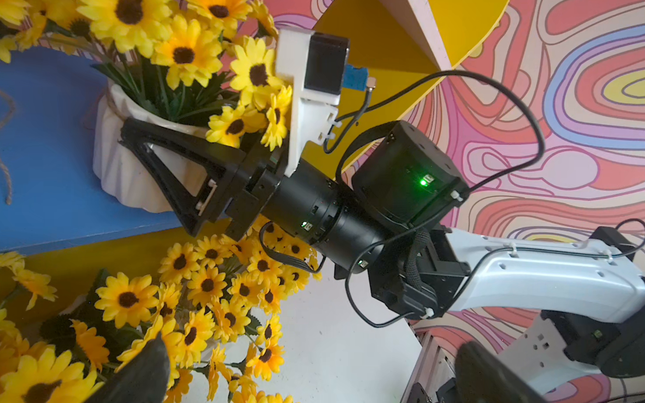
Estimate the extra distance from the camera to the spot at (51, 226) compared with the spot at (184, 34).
The gap is 3.6 cm.
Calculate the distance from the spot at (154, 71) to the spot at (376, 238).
Around 20.0 cm, point to point.
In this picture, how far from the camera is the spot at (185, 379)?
25.8 cm or so.
